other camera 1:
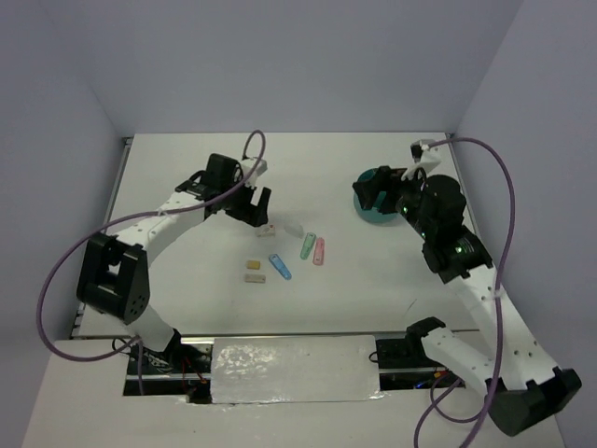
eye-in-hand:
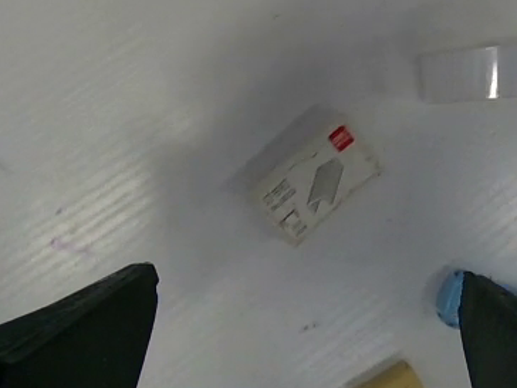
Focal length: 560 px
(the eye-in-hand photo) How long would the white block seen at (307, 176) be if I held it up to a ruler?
About 5.0 centimeters, I think.
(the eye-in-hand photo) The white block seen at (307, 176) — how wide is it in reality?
2.8 centimeters
